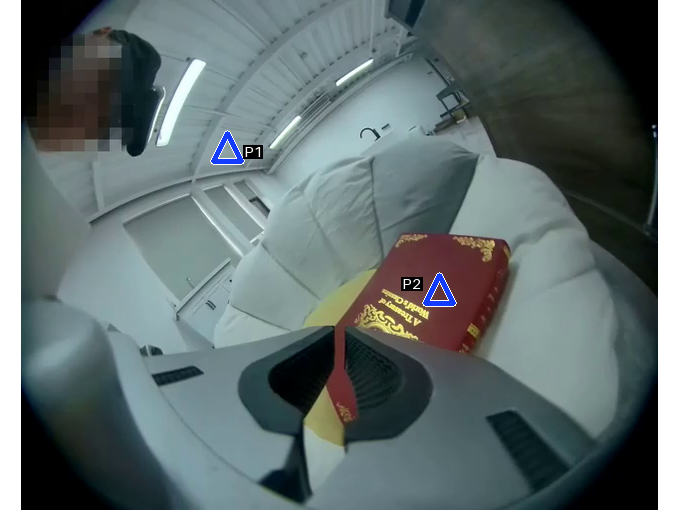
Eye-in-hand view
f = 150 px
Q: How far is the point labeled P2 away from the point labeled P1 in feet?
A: 14.3
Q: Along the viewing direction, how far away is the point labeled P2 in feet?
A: 0.5
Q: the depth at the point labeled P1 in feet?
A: 8.5
